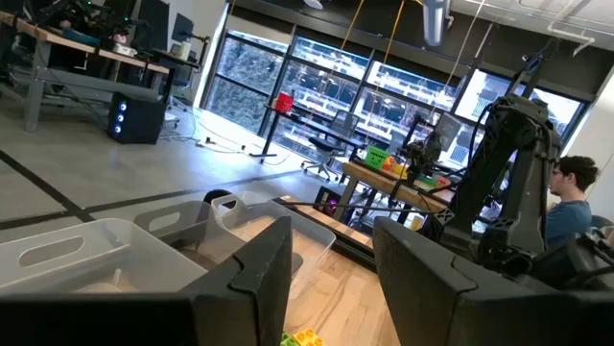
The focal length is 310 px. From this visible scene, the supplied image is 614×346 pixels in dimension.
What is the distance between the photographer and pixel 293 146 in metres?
5.128

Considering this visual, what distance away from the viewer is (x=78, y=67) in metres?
2.898

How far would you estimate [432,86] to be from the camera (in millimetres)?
4229

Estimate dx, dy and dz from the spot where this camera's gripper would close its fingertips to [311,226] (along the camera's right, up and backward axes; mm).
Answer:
(-5, -92, -582)

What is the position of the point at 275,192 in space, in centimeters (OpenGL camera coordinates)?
(-38.1, -19.1, -358.0)

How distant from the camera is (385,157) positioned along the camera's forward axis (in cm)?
215.8

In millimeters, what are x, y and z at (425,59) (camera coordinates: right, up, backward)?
(1583, 1586, -4200)

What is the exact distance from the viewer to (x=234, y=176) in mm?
3590

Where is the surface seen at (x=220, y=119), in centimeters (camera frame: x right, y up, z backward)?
(-158.3, 100.3, -553.8)

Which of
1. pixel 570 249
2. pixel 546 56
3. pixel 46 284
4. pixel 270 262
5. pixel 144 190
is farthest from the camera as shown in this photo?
pixel 144 190

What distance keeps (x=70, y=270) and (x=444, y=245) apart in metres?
0.579

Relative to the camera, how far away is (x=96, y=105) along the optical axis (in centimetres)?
372.4

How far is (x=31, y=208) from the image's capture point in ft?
5.785

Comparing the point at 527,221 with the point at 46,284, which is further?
the point at 527,221

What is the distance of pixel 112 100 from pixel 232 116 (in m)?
2.369

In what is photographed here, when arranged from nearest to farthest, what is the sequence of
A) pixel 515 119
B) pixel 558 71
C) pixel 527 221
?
pixel 527 221, pixel 515 119, pixel 558 71

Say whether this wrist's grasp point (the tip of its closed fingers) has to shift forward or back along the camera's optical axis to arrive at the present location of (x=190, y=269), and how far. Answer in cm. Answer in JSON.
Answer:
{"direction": "forward", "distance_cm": 22.0}

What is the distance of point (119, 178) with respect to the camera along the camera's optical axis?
8.267ft

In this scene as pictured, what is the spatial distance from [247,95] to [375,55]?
225.3 cm

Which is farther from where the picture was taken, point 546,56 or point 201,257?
point 546,56

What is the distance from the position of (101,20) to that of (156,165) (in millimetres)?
1443

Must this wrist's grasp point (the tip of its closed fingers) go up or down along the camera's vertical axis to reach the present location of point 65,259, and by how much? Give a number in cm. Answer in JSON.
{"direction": "down", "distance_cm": 6.8}

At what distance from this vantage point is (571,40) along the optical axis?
3.436 metres

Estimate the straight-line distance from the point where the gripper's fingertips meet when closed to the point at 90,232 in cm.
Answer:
33.7

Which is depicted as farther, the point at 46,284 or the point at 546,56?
the point at 546,56

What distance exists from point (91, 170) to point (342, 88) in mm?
3443

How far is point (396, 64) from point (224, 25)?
310.7 centimetres
